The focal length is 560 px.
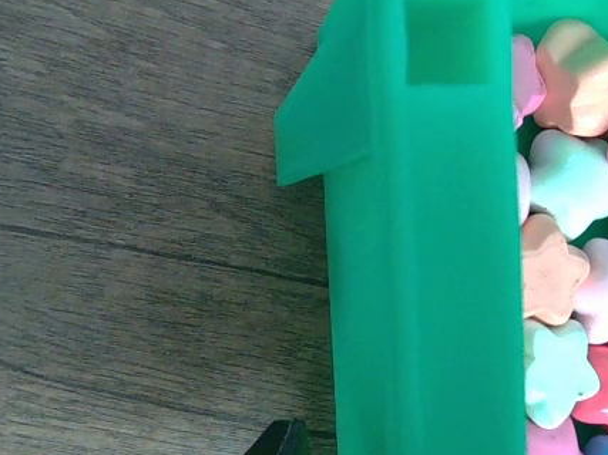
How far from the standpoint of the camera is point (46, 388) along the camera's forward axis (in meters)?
0.111

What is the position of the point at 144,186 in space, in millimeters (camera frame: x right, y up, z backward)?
(-31, 8, -113)

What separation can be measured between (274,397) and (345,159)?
6.9 cm

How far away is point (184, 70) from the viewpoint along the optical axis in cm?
11.4

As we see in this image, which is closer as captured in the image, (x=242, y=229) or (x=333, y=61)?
(x=333, y=61)

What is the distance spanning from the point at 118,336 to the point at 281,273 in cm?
3.4

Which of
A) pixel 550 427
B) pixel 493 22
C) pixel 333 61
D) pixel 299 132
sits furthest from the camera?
pixel 550 427

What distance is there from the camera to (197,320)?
0.115 metres

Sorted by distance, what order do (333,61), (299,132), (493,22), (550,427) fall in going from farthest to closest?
(550,427)
(299,132)
(333,61)
(493,22)

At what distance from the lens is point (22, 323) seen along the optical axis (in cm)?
11.0

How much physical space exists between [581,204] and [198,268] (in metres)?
0.080

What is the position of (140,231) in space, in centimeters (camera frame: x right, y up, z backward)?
(-3.2, -0.1, -11.3)

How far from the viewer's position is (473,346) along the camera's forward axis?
0.137 ft

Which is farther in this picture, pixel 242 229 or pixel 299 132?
pixel 242 229

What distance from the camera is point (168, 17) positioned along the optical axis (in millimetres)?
113

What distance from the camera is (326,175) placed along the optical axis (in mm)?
113

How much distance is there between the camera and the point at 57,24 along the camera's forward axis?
0.110m

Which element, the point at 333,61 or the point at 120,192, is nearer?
the point at 333,61

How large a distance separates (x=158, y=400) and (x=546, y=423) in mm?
80

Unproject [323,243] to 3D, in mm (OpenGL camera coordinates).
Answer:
(4, -4, -119)

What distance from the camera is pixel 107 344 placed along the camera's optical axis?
11.3 cm

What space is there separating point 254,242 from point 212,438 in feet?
0.136
